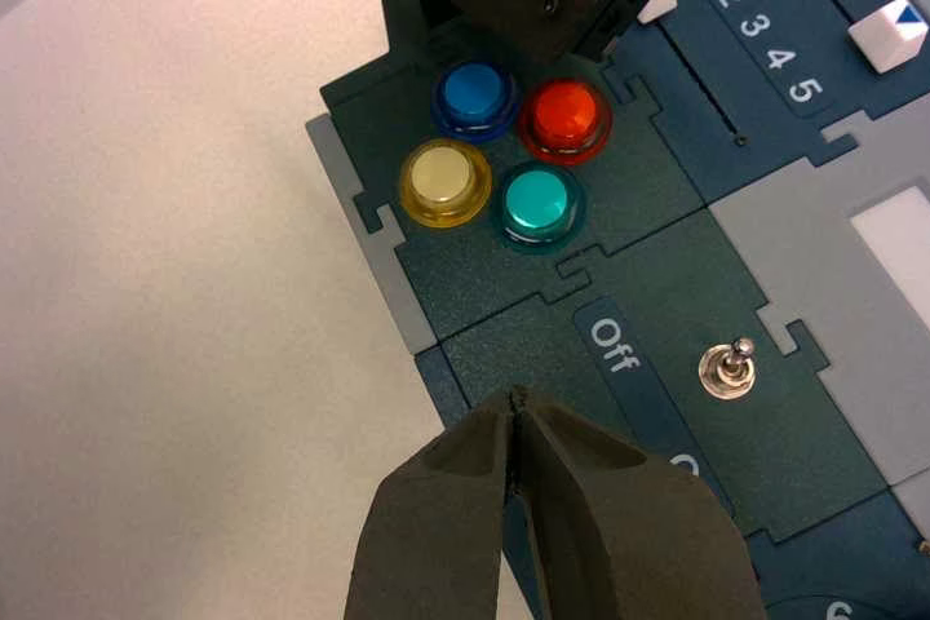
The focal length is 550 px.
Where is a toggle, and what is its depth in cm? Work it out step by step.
Location: (727, 368)
Opposite edges: (698, 373), (754, 367)
Size in the image = √((754 − 698)² + (373 − 367)²) = 56 px
True size ≈ 1.6 cm
Distance = focal length × true size ÷ size in the image = 550 × 1.6 ÷ 56 = 15.7 cm
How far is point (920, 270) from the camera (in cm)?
16.8
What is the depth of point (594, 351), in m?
0.174
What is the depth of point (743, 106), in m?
0.185
